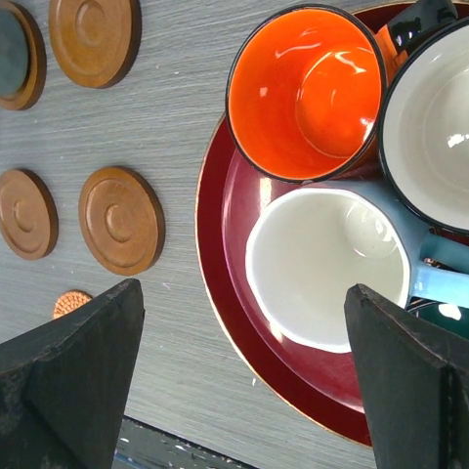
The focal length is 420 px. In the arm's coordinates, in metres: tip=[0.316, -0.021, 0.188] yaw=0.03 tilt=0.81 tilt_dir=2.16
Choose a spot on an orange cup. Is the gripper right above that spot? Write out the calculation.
Orange cup: at (313, 68)
Where the gripper would land: (361, 223)
Error right in the picture ~ -0.038 m
Error up in the picture ~ 0.102 m
Picture right, in the arm's axes = (cos(yaw), sin(yaw)) = (cos(0.03), sin(0.03)) = (1.000, 0.030)
Picture up, in the arm's axes = (-sin(yaw), cos(yaw)) = (-0.030, 1.000)
Move = error right * picture right + error up * picture up = -0.038 * (1.000, 0.030) + 0.102 * (-0.030, 1.000) = (-0.041, 0.101) m
Goal = tip + move = (0.316, -0.021) + (-0.041, 0.101) = (0.275, 0.080) m
Length of the move = sqrt((-0.041)**2 + 0.101**2) = 0.109 m
Lined up (within 0.02 m)? 0.109 >= 0.02, so no
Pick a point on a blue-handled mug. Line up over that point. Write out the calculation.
Blue-handled mug: at (338, 236)
Where the gripper would land: (361, 223)
Error right in the picture ~ -0.008 m
Error up in the picture ~ -0.006 m
Picture right, in the arm's axes = (cos(yaw), sin(yaw)) = (cos(0.03), sin(0.03)) = (1.000, 0.030)
Picture up, in the arm's axes = (-sin(yaw), cos(yaw)) = (-0.030, 1.000)
Move = error right * picture right + error up * picture up = -0.008 * (1.000, 0.030) + (-0.006) * (-0.030, 1.000) = (-0.008, -0.006) m
Goal = tip + move = (0.316, -0.021) + (-0.008, -0.006) = (0.308, -0.027) m
Length of the move = sqrt((-0.008)**2 + (-0.006)**2) = 0.010 m
Lined up to begin with (within 0.02 m)? 0.010 < 0.02, so yes
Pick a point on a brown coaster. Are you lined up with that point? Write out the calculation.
Brown coaster: at (120, 209)
Where the gripper would land: (361, 223)
Error right in the picture ~ -0.240 m
Error up in the picture ~ -0.009 m (measured parallel to the ground, though from here the point appears above the landing spot)
Picture right, in the arm's axes = (cos(yaw), sin(yaw)) = (cos(0.03), sin(0.03)) = (1.000, 0.030)
Picture up, in the arm's axes = (-sin(yaw), cos(yaw)) = (-0.030, 1.000)
Move = error right * picture right + error up * picture up = -0.240 * (1.000, 0.030) + (-0.009) * (-0.030, 1.000) = (-0.240, -0.016) m
Goal = tip + move = (0.316, -0.021) + (-0.240, -0.016) = (0.076, -0.037) m
Length of the move = sqrt((-0.240)**2 + (-0.016)**2) = 0.241 m
Lined up (within 0.02 m)? 0.241 >= 0.02, so no
